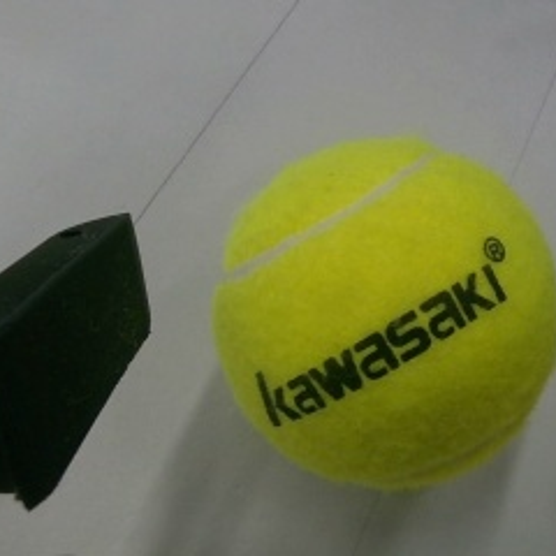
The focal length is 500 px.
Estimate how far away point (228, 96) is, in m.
0.159
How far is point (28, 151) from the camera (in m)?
0.148
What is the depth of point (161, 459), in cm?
12.1
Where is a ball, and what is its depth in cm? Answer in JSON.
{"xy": [388, 313], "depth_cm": 7.0}
